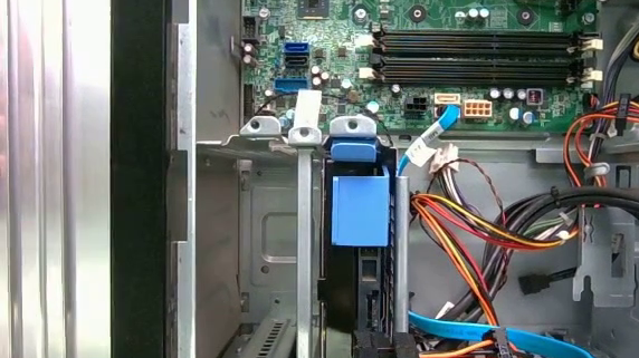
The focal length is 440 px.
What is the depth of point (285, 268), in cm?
31.8
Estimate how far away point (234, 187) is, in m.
0.301
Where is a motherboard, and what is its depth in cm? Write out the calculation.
Position in the image: (388, 9)
Opposite edges: (242, 20), (597, 20)
Apparent size = 597 − 242 = 355 px
Real size ≈ 24.2 cm
Depth = focal length × real size ÷ apparent size = 440 × 24.2 ÷ 355 = 30.0 cm
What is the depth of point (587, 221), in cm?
26.3
